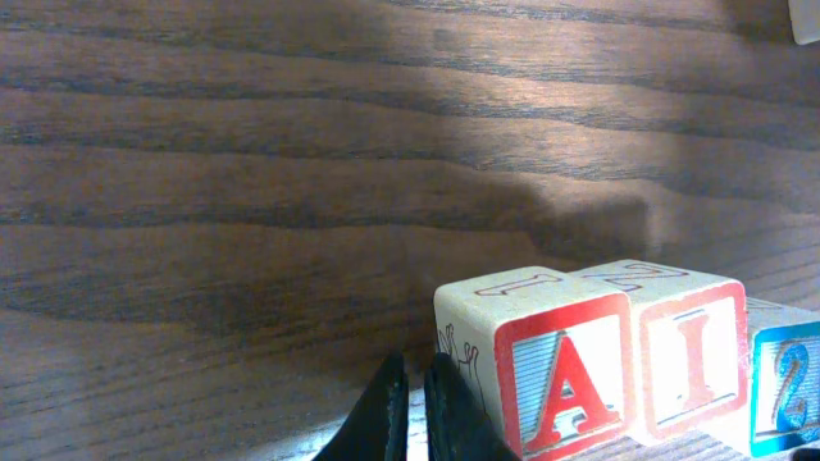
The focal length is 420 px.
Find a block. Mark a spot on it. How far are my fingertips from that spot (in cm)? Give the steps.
Where the fingertips would meet: pixel (409, 378), depth ≈ 9.5 cm
Block: pixel (533, 322), depth ≈ 7.3 cm
Ahead = object depth - fingertip depth = 7.3 - 9.5 = -2.2 cm
Right of the fingertips ≈ 2.2 cm
Down from the fingertips ≈ -1.8 cm
Straight-line distance = sqrt(ahead^2 + right^2 + down^2) = sqrt((-2.2)^2 + 2.2^2 + (-1.8)^2) = 3.6 cm
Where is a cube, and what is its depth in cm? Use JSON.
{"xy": [775, 424], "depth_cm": 9.4}
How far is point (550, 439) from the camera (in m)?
0.075
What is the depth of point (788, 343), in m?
0.093
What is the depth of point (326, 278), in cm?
9.0
